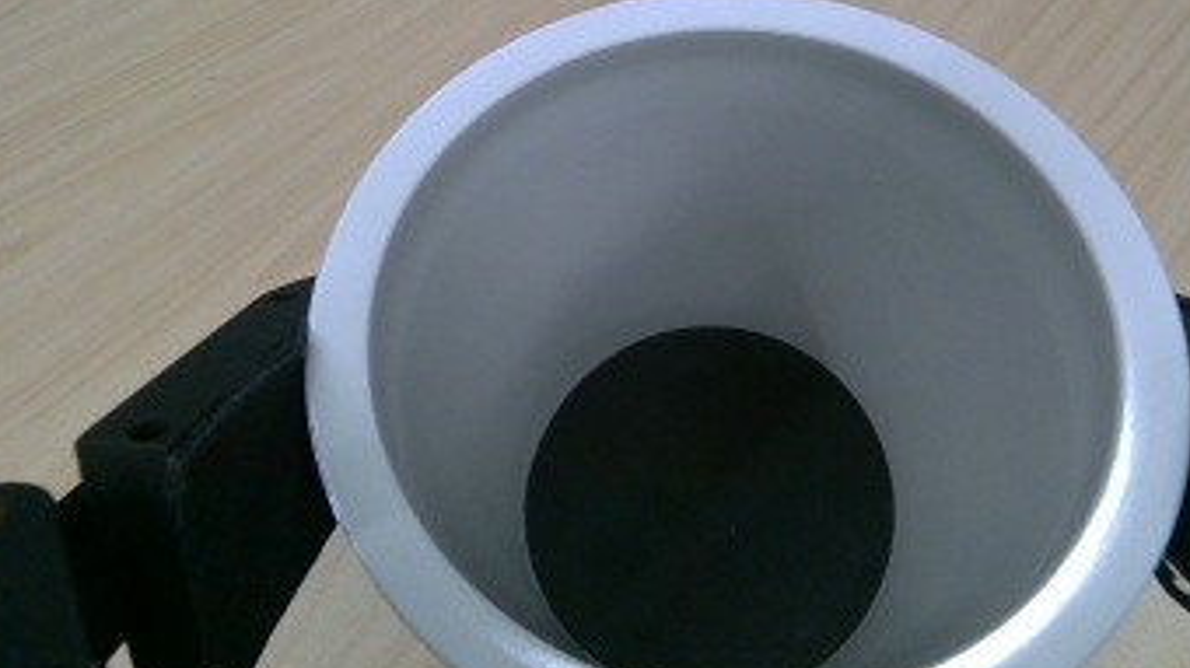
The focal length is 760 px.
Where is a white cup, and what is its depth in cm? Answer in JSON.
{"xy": [740, 159], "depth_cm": 10.2}
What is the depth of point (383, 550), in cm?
6.5
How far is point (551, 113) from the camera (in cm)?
9.2
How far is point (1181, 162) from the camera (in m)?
0.200
